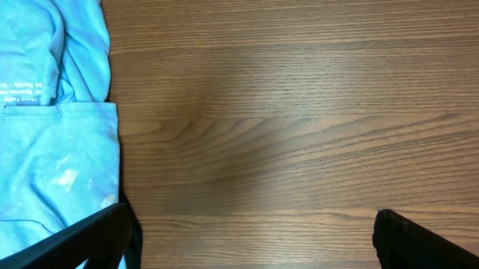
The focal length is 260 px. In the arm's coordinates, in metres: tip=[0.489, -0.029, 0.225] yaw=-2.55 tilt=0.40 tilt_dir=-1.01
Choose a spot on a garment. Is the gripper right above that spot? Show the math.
Garment: pixel (58, 120)
Going straight down, the gripper lands at: (250, 143)
Offset right in the image ≈ -0.220 m
Offset up in the image ≈ 0.029 m
Image right, in the arm's axes = (cos(yaw), sin(yaw)) = (cos(-2.55), sin(-2.55)) = (-0.830, -0.558)
Image up, in the arm's axes = (-sin(yaw), cos(yaw)) = (0.558, -0.830)
Move = offset right × image right + offset up × image up = -0.220 × (-0.830, -0.558) + 0.029 × (0.558, -0.830) = (0.199, 0.099) m
Goal = tip + move = (0.489, -0.029) + (0.199, 0.099) = (0.688, 0.070) m
Distance to move = √(0.199² + 0.099²) = 0.222 m
Lined up (within 0.02 m)? 0.222 ≥ 0.02, so no
